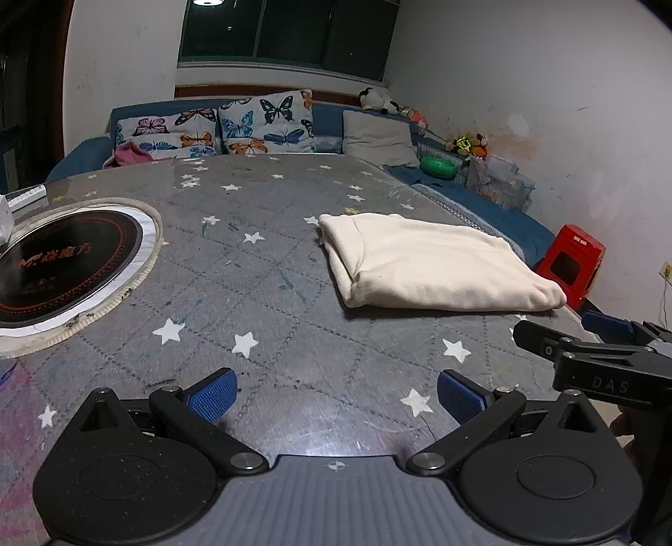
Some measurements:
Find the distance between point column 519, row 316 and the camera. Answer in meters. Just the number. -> 0.299
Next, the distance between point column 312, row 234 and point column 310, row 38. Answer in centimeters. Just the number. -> 289.2
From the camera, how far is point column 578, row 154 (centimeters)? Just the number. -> 136.8
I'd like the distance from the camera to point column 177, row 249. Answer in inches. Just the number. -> 11.2
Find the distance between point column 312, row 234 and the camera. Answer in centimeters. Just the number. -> 34.9
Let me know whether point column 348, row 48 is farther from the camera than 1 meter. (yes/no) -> Yes.
